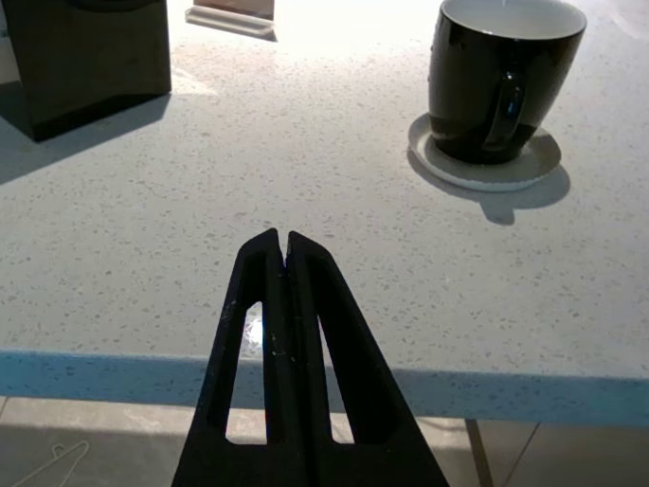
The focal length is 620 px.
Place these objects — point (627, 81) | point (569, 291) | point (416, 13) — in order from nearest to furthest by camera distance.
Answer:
point (569, 291) → point (627, 81) → point (416, 13)

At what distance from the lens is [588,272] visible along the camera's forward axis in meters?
0.400

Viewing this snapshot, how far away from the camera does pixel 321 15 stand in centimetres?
72.4

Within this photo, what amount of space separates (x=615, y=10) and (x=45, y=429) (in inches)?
47.57

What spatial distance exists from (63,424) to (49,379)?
1.052 m

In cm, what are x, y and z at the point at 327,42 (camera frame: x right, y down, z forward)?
(-0.1, -20.7, 66.0)

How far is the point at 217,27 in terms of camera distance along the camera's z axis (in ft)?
2.229

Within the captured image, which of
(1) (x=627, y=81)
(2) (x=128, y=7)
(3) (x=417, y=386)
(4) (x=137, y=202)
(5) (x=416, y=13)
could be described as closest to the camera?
(3) (x=417, y=386)

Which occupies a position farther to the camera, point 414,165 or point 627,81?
point 627,81

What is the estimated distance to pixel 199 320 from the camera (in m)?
0.331

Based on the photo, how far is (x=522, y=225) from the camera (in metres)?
0.431

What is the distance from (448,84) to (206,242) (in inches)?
7.98

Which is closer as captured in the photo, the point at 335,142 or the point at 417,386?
the point at 417,386

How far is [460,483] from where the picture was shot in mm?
1220

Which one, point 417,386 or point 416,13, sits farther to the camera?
point 416,13

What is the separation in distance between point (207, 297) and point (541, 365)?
0.182 metres

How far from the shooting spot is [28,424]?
3.984 feet

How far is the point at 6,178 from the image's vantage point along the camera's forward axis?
42.2cm

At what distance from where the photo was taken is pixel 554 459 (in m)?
0.929

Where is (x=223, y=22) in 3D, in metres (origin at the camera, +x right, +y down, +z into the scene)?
(-0.115, -0.244, 0.689)

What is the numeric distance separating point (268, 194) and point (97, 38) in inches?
7.26

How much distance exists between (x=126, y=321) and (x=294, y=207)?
0.482 feet

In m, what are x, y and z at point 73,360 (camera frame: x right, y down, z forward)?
(-0.133, 0.062, 0.305)
